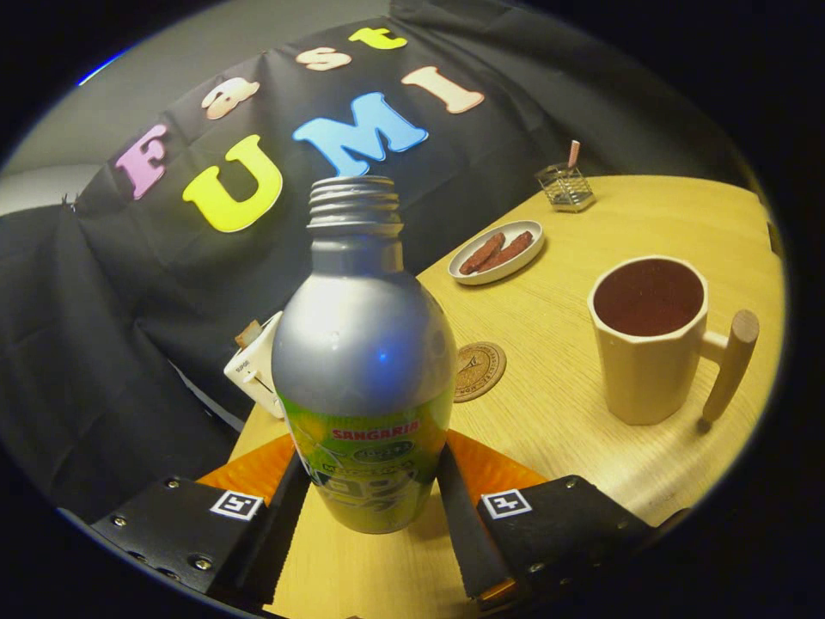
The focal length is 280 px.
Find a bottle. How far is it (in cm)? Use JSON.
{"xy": [363, 361], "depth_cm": 7.4}
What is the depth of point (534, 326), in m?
0.30
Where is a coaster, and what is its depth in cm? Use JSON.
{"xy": [479, 370], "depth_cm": 30.2}
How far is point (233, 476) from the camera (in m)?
0.09
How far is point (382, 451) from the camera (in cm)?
8.3
